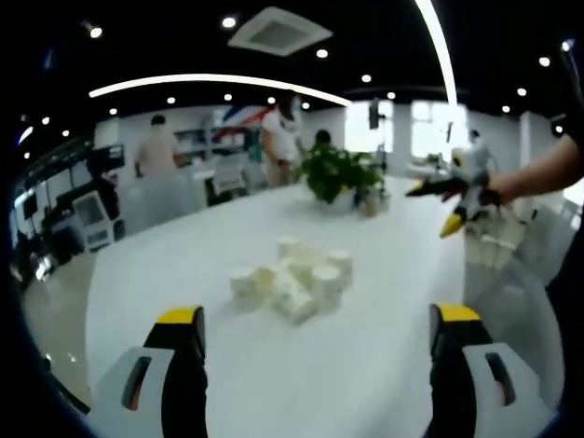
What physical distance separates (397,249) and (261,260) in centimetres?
41.1

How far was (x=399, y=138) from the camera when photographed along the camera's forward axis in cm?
461.0

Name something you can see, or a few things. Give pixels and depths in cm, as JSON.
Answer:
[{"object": "paper cups", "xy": [291, 280], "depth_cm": 36.0}]

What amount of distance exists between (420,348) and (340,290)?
0.191m

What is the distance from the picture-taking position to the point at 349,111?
5180mm

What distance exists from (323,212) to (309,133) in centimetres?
611.9

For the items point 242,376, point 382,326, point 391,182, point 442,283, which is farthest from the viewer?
point 391,182

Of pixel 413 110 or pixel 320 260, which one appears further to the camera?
pixel 413 110

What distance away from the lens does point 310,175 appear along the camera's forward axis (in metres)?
0.853

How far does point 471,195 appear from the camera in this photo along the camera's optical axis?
8.89 inches

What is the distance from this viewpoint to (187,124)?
4224 mm

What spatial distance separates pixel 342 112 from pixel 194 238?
19.716 ft

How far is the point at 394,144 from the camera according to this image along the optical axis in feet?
15.618

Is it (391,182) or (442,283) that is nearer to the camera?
(442,283)

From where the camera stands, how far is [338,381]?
0.211 metres

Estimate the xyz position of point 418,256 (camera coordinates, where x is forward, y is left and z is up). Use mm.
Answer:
(489, -369, -110)

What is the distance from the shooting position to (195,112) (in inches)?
168.16

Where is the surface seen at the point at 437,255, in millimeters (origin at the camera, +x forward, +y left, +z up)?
(479, -439, -112)
